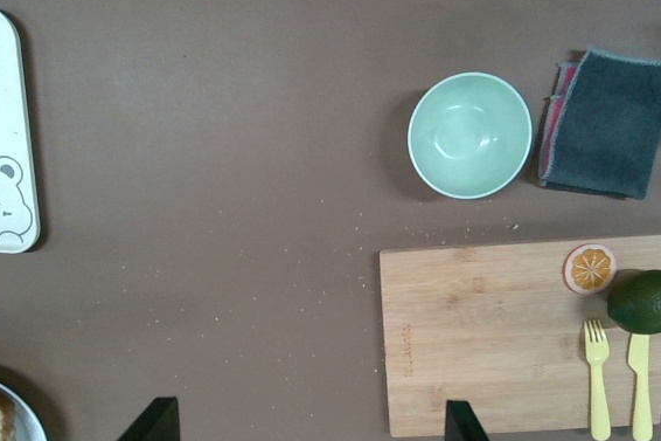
So how far away from us is the orange slice in this picture? (in mm)
497 millimetres

Please check if the orange slice's width goes beyond 20 millimetres.
Yep

Camera distance of the wooden cutting board? (in mm)
518 millimetres

